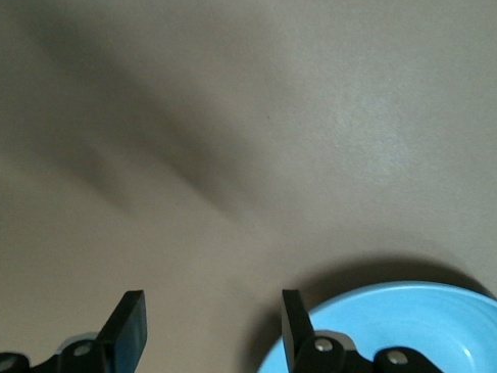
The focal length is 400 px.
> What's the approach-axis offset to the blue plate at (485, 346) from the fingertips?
The blue plate at (485, 346) is 7.9 cm ahead.
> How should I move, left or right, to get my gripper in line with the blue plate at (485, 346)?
Right.
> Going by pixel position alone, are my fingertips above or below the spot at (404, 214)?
The fingertips appear below the spot at (404, 214) in the camera image.
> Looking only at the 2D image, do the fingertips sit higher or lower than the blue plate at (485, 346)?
The fingertips are higher in the 2D image.
